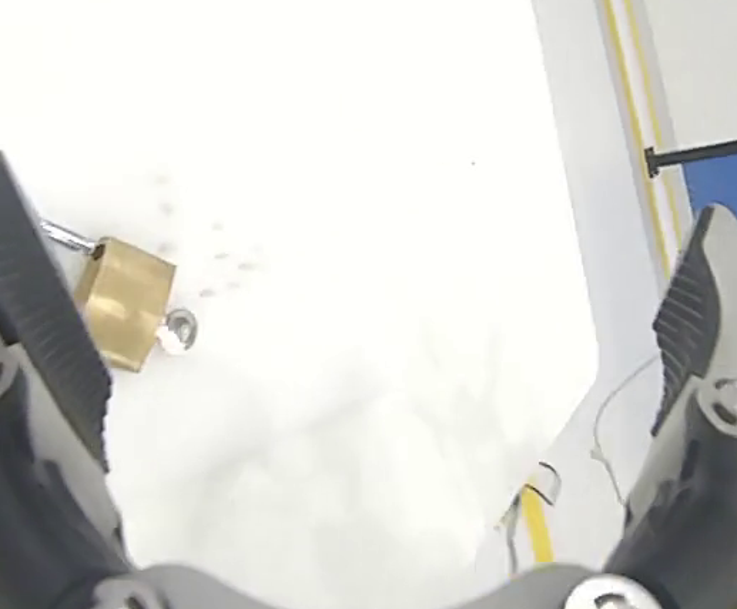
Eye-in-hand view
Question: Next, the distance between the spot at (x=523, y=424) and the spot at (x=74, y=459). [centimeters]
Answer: approximately 51.1 cm

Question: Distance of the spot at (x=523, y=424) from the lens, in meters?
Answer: approximately 0.567 m

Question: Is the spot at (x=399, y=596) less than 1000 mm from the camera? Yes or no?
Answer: yes

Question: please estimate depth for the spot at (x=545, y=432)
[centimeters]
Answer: approximately 59.6 cm

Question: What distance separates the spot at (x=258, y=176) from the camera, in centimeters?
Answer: approximately 33.8 cm

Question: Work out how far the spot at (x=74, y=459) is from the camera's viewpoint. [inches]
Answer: approximately 3.5 in

